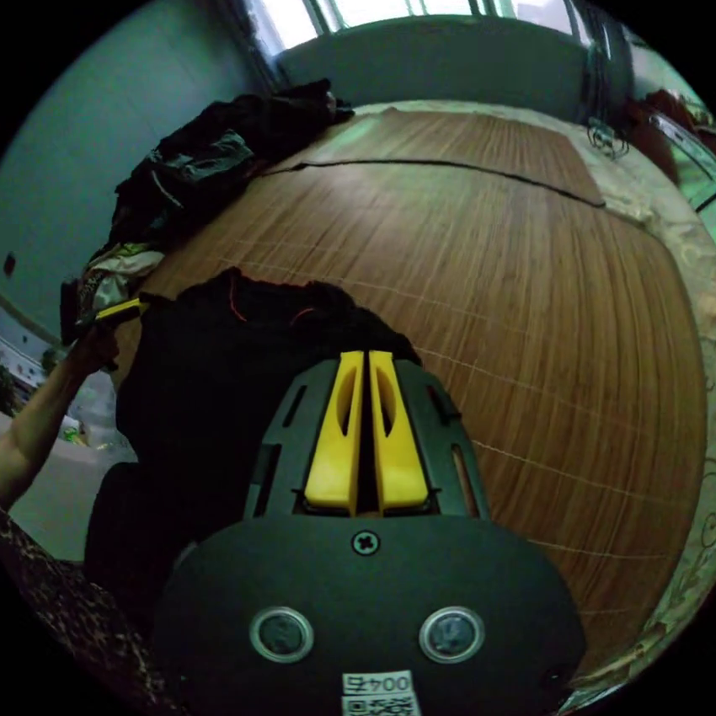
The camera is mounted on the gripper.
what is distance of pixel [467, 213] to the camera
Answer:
~11.1 in
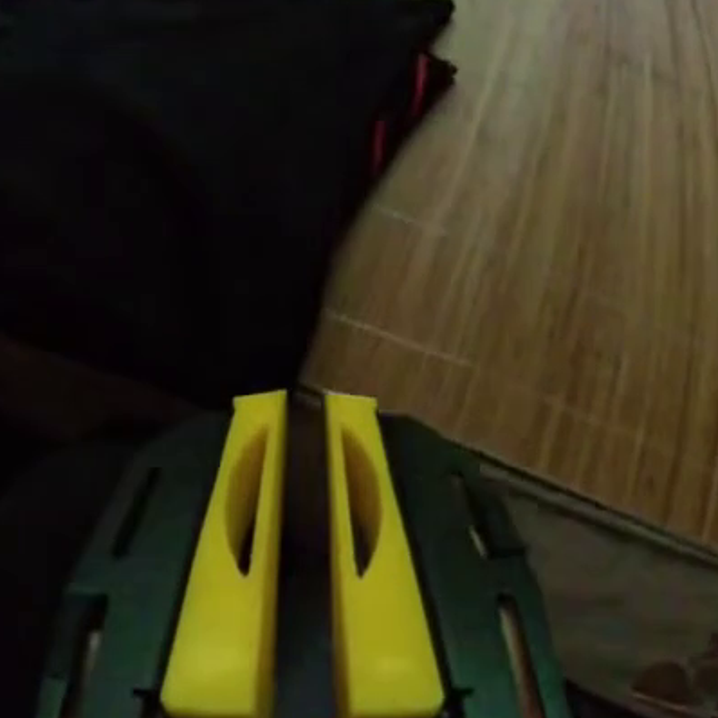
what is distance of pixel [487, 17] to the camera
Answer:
~12.3 in
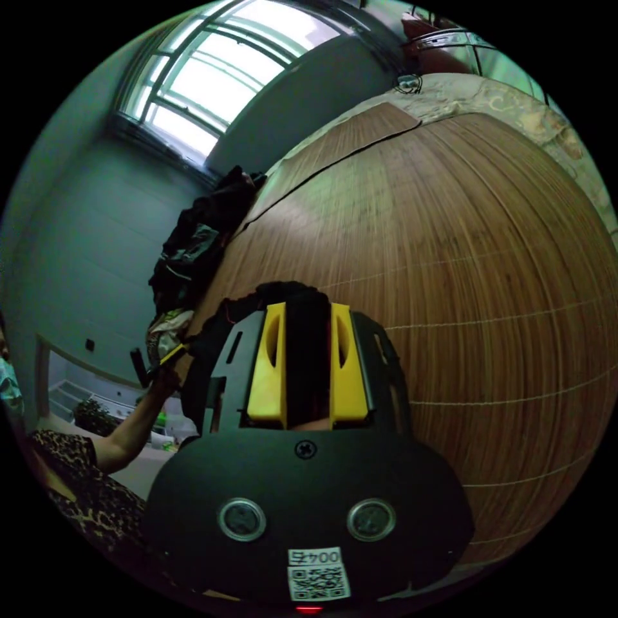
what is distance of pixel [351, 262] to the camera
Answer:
~8.7 in
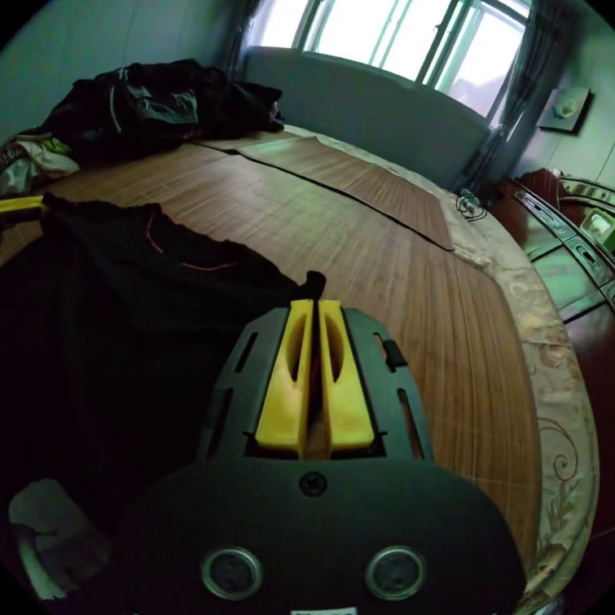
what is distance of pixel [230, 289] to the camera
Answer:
~9.9 in
